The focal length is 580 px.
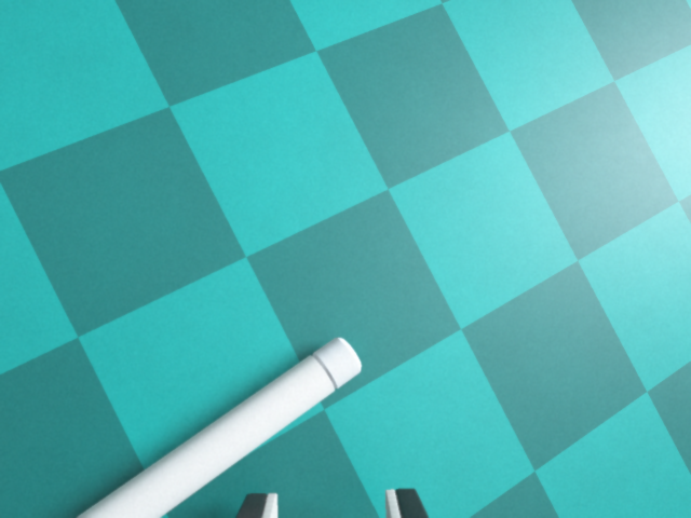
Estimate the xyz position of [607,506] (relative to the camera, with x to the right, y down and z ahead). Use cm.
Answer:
(7.7, 7.3, 17.1)

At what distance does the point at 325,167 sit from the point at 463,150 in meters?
0.044

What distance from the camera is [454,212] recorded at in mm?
173

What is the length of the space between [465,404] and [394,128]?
0.271 feet

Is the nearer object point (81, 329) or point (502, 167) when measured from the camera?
point (81, 329)

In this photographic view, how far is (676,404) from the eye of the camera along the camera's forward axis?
0.182 meters

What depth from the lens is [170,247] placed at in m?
0.152

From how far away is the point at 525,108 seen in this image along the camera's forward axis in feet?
0.608

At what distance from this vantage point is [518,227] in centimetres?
17.8

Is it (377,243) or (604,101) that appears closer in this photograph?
(377,243)

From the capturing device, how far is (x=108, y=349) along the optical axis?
144 mm

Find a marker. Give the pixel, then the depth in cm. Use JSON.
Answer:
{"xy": [231, 436], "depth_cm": 13.8}

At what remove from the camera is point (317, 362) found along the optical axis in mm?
148

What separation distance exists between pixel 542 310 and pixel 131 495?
0.403 ft

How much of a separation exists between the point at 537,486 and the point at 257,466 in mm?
80

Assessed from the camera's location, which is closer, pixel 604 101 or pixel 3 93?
pixel 3 93

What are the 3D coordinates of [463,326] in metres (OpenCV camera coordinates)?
(0.034, 0.020, 0.169)

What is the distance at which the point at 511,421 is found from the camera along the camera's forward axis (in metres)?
0.168
